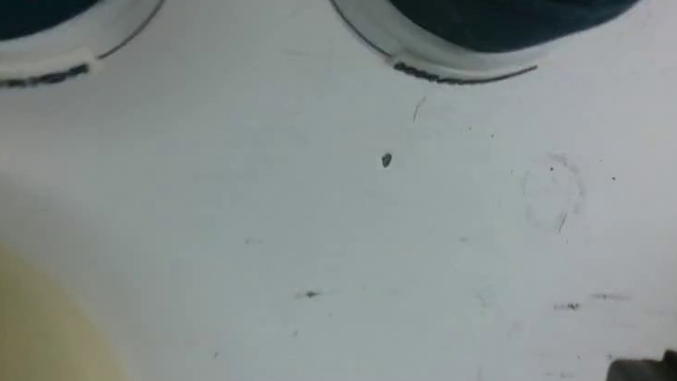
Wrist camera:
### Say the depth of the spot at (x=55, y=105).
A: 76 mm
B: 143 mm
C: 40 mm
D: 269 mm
D

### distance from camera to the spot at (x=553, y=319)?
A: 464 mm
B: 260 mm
B

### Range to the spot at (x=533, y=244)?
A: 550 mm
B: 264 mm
B

